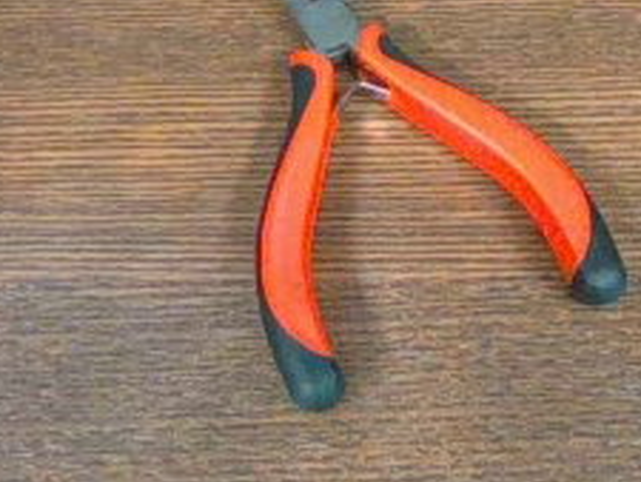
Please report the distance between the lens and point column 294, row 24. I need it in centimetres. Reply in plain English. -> Somewhere near 23.1 centimetres.
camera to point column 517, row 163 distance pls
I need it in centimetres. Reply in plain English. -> Its depth is about 19.5 centimetres.
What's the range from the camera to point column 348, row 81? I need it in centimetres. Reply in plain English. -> Its depth is about 21.5 centimetres.
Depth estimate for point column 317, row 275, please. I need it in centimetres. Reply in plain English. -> 20.4 centimetres from the camera.
